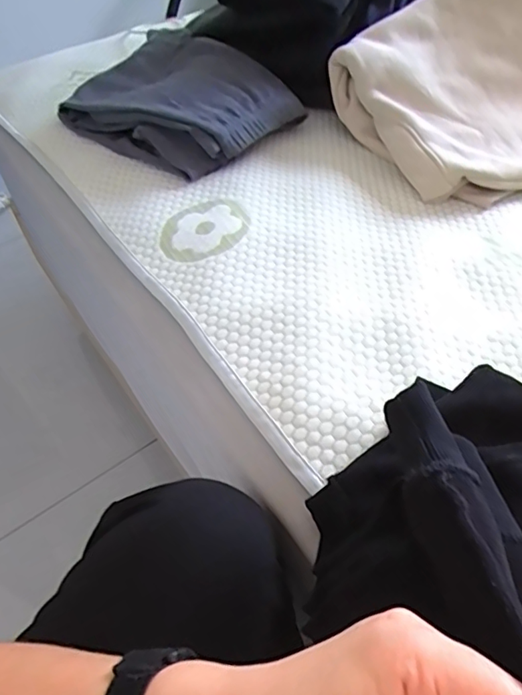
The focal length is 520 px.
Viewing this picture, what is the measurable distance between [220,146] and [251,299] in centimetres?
22.6

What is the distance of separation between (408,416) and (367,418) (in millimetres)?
118

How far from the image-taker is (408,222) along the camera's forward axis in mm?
572

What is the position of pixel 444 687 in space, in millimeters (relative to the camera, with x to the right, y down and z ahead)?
(59, 109, 166)

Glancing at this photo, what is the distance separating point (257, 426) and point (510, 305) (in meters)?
0.273

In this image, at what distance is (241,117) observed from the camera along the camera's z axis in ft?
2.051

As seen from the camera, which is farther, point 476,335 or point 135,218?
point 135,218

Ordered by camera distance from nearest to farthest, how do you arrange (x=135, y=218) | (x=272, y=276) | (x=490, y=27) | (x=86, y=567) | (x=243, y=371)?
1. (x=86, y=567)
2. (x=243, y=371)
3. (x=272, y=276)
4. (x=135, y=218)
5. (x=490, y=27)

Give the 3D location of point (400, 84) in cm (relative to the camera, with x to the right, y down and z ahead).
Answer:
(16.7, -31.6, 62.3)

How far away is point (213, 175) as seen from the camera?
0.627m

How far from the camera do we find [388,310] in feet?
1.592

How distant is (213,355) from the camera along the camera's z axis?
46.6 centimetres

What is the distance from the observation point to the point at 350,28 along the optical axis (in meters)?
0.660

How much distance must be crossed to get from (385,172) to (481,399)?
365mm

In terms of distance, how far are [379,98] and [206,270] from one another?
0.996 feet

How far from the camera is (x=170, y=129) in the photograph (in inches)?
23.44

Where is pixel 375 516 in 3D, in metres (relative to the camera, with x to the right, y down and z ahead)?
(0.075, 0.112, 0.343)

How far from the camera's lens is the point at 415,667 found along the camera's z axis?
0.555 feet

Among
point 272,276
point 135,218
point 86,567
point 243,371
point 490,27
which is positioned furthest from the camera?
point 490,27

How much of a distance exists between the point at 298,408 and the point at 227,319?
0.391 feet

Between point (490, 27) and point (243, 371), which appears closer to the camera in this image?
point (243, 371)

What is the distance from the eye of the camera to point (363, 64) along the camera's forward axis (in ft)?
2.016

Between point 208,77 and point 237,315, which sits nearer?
point 237,315
